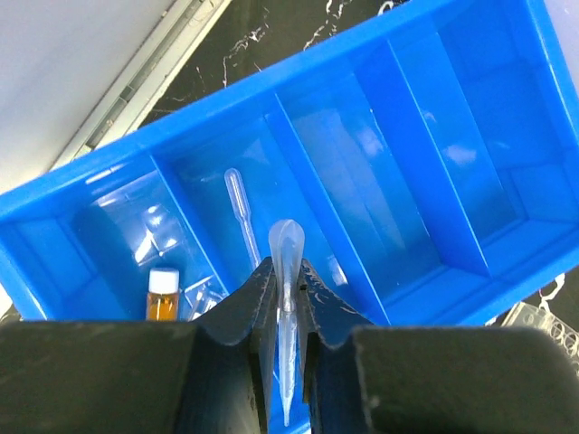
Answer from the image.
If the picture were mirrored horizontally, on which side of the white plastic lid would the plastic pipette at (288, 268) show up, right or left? left
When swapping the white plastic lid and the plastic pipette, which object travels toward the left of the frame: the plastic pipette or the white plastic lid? the plastic pipette
